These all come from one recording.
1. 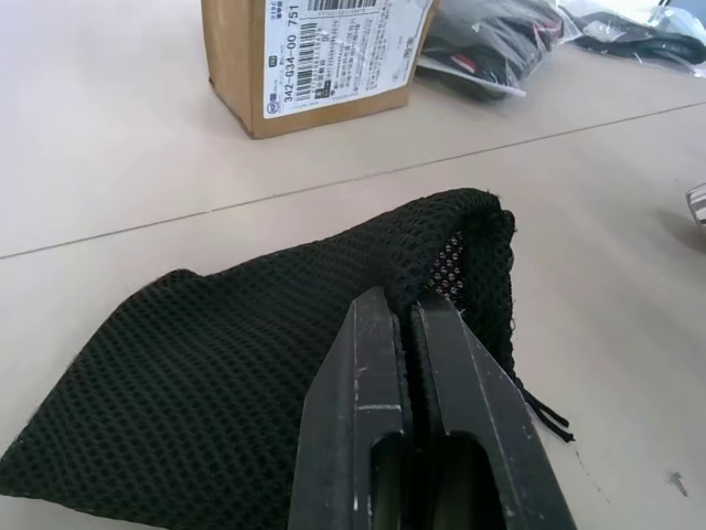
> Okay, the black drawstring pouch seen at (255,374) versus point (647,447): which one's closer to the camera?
the black drawstring pouch seen at (255,374)
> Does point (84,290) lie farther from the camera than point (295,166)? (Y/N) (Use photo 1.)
N
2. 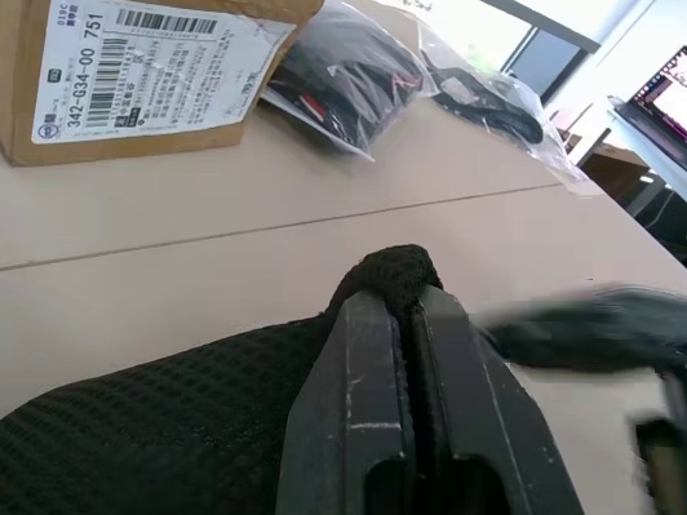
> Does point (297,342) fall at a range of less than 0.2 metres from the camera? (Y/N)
Y
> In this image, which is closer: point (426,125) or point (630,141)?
point (426,125)
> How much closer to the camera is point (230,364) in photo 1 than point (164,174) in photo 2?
0.136 metres
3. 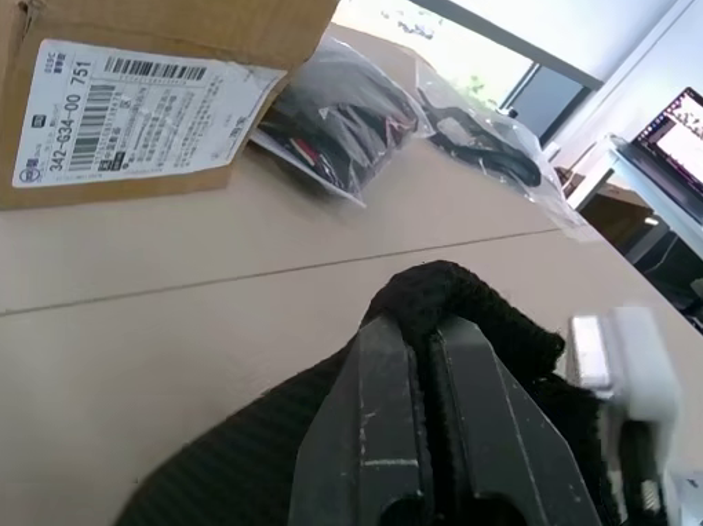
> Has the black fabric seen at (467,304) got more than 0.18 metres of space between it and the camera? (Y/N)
N
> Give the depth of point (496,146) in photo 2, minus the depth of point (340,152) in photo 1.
0.277 metres
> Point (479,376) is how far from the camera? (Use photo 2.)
around 0.068 metres
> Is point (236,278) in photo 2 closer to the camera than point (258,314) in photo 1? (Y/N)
N
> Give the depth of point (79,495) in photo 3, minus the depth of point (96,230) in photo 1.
-0.026 metres
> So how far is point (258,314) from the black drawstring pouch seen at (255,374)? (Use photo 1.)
around 0.030 metres
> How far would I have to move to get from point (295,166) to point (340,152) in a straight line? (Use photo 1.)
around 0.034 metres
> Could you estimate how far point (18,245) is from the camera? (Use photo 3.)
around 0.223 metres
